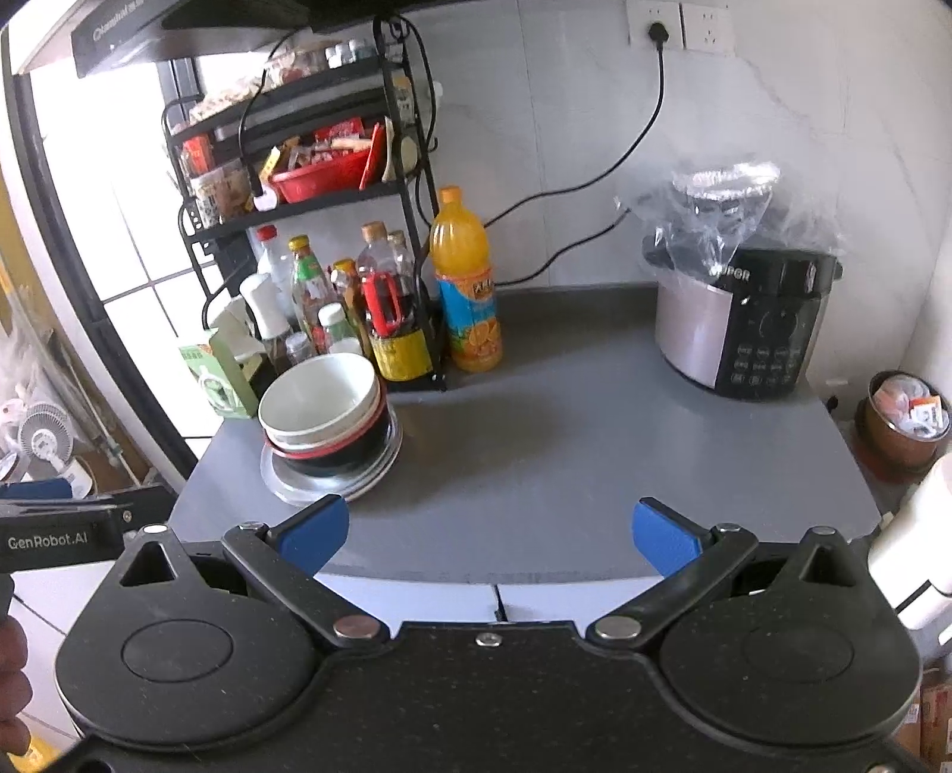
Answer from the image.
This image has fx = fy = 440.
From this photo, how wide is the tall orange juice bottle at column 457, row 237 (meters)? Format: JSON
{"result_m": 0.075}
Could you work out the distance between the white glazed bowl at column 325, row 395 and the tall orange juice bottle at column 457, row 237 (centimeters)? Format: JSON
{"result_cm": 27.1}
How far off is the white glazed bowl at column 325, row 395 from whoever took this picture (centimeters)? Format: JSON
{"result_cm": 55.6}
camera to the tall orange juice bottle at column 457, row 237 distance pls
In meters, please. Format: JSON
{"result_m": 0.557}
